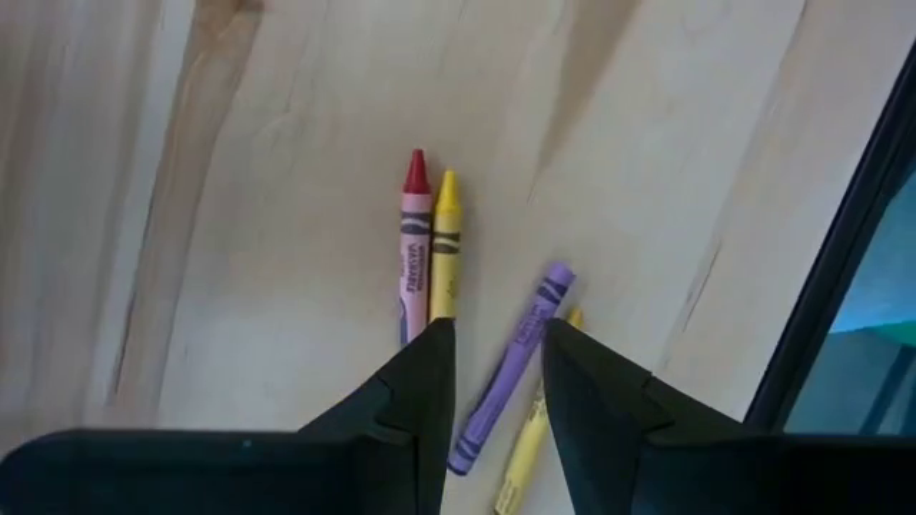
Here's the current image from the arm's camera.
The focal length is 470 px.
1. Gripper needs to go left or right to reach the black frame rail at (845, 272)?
right
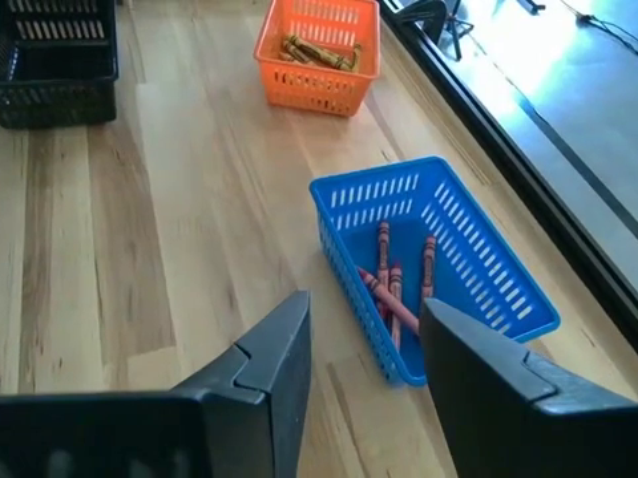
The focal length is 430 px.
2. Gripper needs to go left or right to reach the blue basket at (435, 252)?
right
